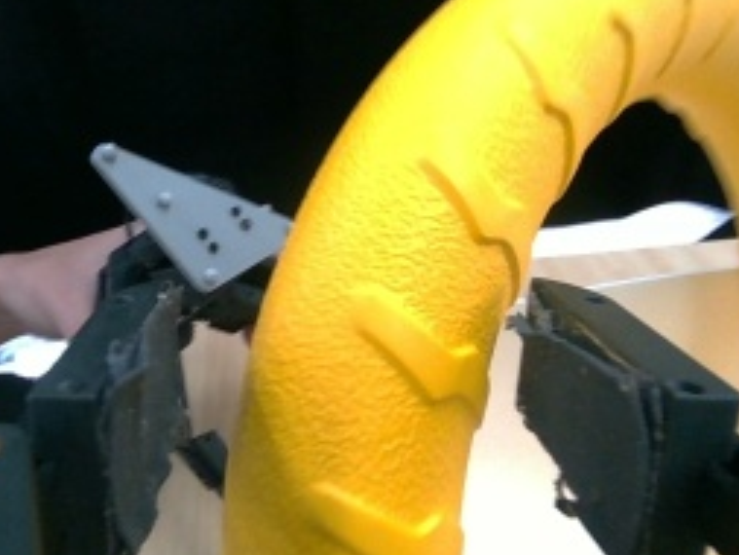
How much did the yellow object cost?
Can't tell from the photo.
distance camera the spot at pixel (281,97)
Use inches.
46.4 inches
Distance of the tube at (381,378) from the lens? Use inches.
3.0 inches
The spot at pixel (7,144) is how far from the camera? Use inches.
42.9 inches
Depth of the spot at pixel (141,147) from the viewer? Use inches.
45.1 inches
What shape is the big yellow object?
It is curved, like part of a thick ring.
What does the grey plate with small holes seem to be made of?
It seems to be made of metal.
